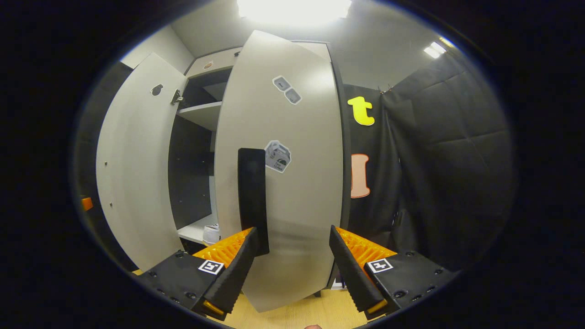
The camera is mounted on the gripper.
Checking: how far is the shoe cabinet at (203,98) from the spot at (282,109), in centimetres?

Estimated: 39.2 cm.

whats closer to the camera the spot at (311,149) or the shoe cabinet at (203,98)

The spot at (311,149) sits closer.

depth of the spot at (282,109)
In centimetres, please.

28.7 cm.

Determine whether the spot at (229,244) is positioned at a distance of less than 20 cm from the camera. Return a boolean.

true

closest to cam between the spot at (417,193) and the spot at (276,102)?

The spot at (276,102) is nearer the lens.

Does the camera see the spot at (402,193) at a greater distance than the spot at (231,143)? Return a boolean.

true

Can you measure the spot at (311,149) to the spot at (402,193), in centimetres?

That's roughly 90.4 cm.

